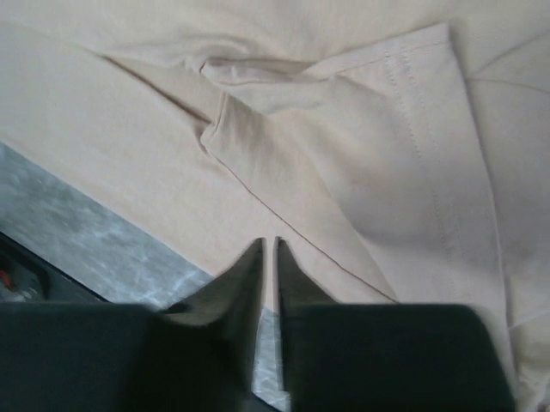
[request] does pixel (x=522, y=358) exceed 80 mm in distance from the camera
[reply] Yes.
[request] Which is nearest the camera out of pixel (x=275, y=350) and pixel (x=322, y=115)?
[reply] Pixel (x=275, y=350).
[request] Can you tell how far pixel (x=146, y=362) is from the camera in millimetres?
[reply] Around 31 mm.
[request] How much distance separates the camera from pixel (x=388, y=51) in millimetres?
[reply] Around 131 mm.
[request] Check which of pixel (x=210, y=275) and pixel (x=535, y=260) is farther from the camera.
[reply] Pixel (x=210, y=275).
